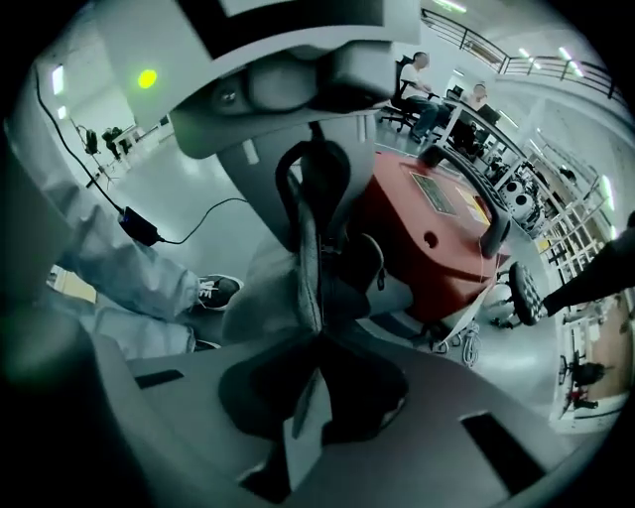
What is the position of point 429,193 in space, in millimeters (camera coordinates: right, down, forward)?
(104, -55, 118)

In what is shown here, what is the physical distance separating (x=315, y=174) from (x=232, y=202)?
69.0cm

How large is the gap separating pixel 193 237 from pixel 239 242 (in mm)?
228

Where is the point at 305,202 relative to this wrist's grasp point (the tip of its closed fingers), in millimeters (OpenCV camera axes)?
(-4, -91, 6)

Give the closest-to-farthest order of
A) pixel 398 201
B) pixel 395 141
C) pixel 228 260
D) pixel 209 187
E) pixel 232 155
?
pixel 232 155, pixel 398 201, pixel 228 260, pixel 209 187, pixel 395 141

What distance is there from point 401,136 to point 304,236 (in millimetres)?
2237

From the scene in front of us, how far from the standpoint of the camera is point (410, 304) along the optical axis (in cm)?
12.1

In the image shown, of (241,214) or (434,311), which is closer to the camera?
(434,311)

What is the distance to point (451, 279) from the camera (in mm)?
91

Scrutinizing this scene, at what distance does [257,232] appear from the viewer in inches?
22.85

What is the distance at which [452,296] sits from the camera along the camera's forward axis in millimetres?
95

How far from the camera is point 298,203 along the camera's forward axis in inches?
4.36

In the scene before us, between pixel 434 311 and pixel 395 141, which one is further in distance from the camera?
pixel 395 141

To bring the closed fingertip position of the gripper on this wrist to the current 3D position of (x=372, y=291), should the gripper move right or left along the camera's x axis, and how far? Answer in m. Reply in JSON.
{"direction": "right", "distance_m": 0.048}

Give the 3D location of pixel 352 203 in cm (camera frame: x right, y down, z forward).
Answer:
(2.6, -3.7, 11.0)

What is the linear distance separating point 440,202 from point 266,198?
149 mm

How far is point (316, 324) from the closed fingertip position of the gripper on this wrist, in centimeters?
0.5

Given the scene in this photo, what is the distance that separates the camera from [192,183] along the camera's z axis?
2.242 ft

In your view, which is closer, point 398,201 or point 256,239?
point 398,201

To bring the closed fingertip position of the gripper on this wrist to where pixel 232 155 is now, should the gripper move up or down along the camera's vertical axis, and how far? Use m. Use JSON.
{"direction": "up", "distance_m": 0.099}

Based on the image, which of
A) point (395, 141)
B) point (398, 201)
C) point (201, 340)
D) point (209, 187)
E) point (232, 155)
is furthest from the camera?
point (395, 141)

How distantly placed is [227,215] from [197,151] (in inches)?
26.27

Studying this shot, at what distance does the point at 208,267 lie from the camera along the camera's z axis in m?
0.493

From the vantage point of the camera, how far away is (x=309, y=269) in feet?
0.367

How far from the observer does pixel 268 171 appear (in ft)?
0.234

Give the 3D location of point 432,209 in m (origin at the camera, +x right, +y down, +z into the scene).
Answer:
(0.094, -0.035, 0.105)
